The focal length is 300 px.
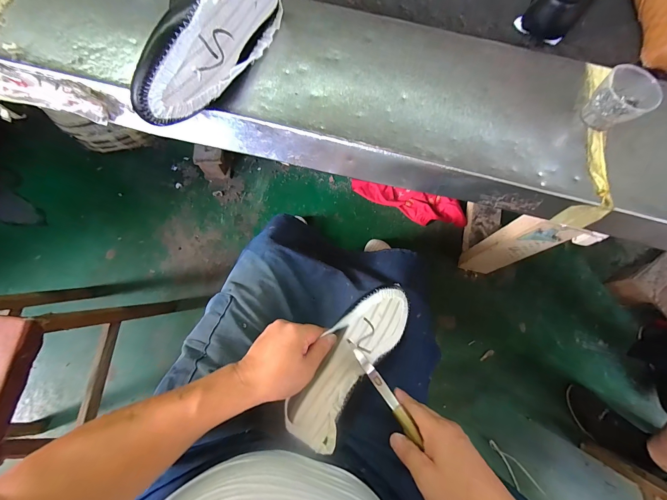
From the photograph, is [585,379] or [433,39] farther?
[585,379]

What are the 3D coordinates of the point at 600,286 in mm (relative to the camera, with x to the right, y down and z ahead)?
(928, 125, 1052)

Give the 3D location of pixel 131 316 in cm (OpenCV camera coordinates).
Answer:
(-53.3, 17.5, 80.3)

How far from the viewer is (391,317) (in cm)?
44.3

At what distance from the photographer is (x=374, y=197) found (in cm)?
111.3

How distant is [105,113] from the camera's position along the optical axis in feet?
1.318

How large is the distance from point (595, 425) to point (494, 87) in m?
1.020

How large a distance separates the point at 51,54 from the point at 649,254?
1669mm

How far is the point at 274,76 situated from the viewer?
0.399 metres

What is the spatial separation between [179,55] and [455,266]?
96.9 cm

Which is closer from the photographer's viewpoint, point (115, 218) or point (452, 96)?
point (452, 96)

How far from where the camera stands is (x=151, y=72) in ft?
0.985

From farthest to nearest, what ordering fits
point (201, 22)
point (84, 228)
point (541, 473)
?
1. point (84, 228)
2. point (541, 473)
3. point (201, 22)

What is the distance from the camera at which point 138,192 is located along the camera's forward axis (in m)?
1.070

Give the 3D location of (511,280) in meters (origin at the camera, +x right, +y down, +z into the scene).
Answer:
(0.601, 0.103, 1.022)

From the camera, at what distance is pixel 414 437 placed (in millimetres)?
331

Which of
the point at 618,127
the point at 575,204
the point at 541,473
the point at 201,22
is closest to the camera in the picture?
the point at 201,22

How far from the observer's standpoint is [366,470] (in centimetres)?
38.2

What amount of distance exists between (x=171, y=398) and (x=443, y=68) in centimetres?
52.2

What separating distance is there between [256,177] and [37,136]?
2.667ft

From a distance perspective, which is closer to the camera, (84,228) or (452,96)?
(452,96)

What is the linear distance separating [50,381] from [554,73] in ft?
4.592

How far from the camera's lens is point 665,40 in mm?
456
